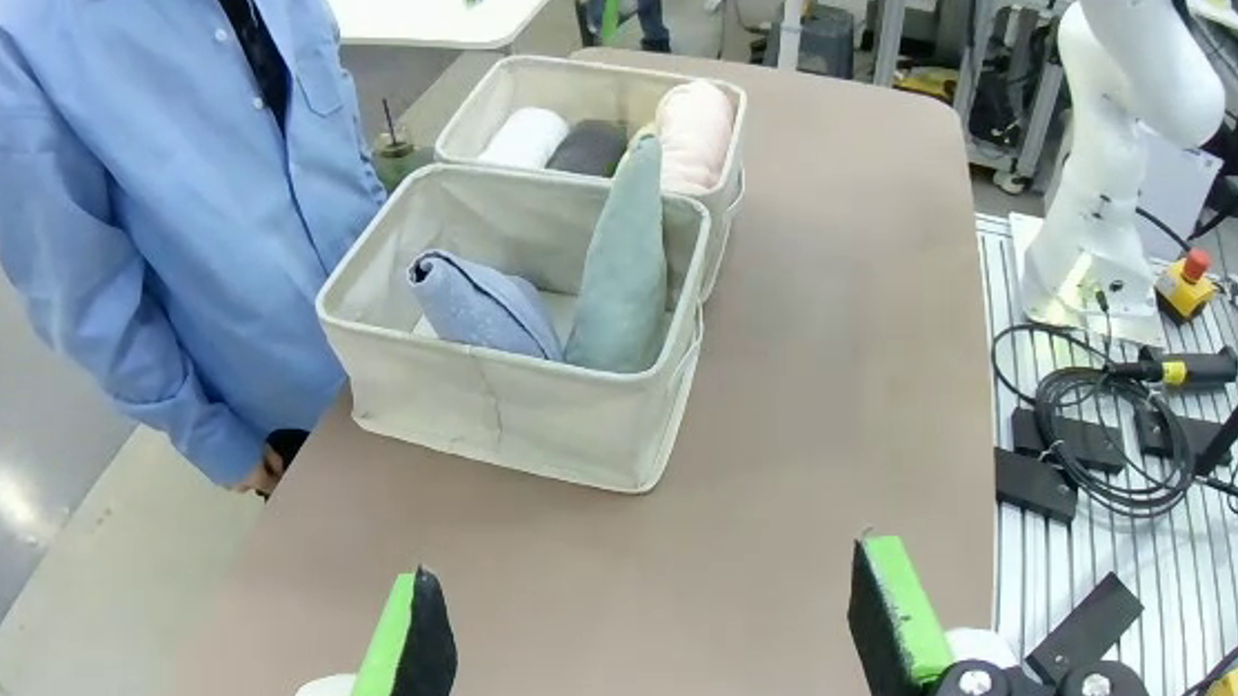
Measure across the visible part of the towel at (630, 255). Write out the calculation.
Physical size ~ 6.4 cm
Edges: (589, 246), (665, 263)
Size in pixels = sqrt((665 - 589)**2 + (263 - 246)**2) = 78 px
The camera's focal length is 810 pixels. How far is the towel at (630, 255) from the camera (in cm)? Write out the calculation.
Distance = focal length * physical size / size in pixels = 810 * 6.4 / 78 = 66.5 cm
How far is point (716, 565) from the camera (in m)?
0.594
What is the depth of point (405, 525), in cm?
62.9
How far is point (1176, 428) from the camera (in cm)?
78.1
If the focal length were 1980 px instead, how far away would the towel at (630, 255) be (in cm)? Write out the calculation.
Distance = focal length * physical size / size in pixels = 1980 * 6.4 / 78 = 162.5 cm
